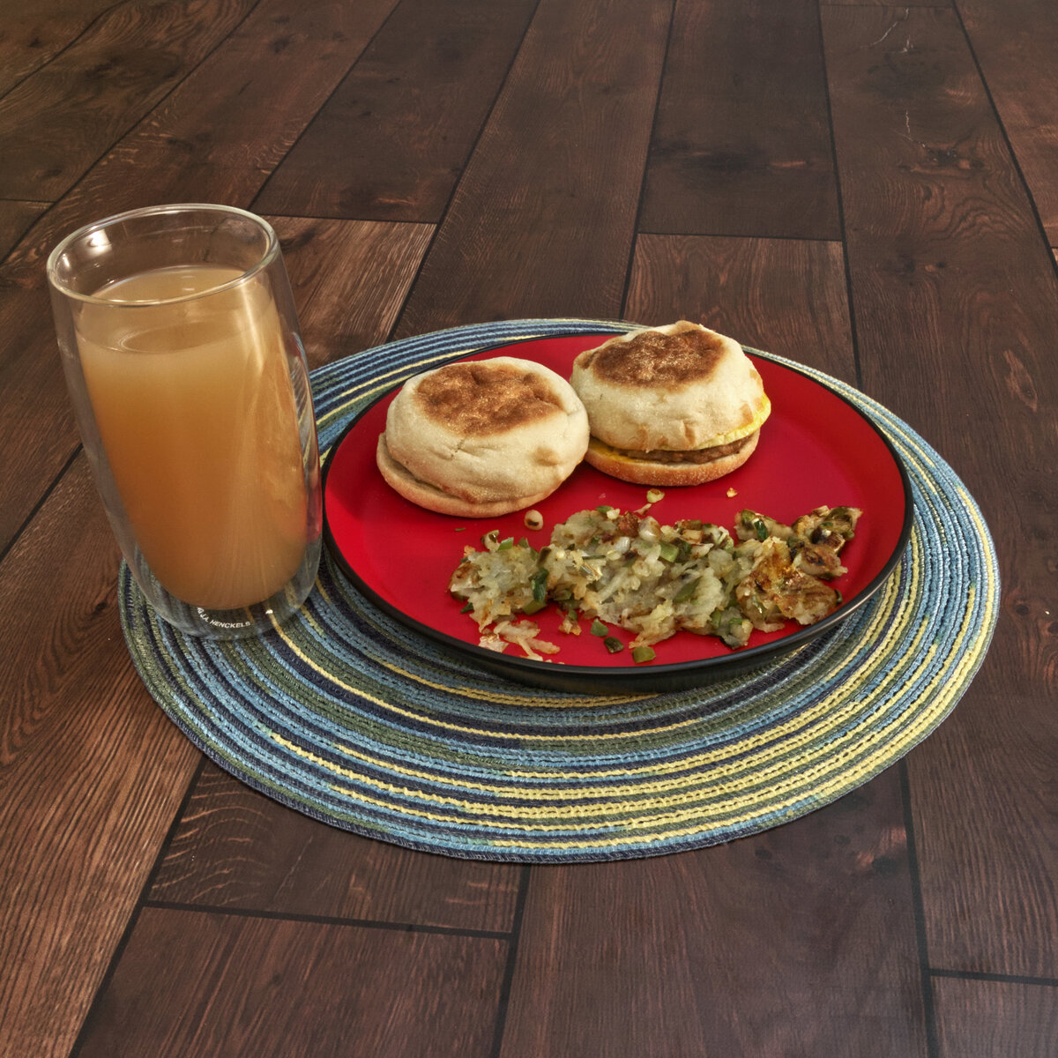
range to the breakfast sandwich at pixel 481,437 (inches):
28.7
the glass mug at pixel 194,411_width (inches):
3.5
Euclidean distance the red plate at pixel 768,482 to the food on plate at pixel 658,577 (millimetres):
107
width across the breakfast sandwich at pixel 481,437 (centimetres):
9.6
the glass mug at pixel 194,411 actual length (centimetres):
16.8
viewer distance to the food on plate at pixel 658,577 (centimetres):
68.7
